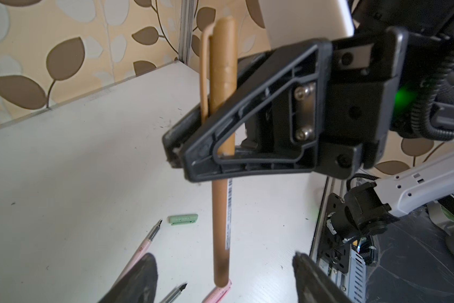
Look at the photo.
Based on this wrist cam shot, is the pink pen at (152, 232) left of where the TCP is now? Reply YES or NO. YES
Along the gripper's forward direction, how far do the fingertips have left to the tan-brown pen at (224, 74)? Approximately 28 millimetres
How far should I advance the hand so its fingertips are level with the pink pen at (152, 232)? Approximately 194 millimetres
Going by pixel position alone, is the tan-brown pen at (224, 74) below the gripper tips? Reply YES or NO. NO
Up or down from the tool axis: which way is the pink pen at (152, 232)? Down
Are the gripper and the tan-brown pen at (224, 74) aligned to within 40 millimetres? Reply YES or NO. NO
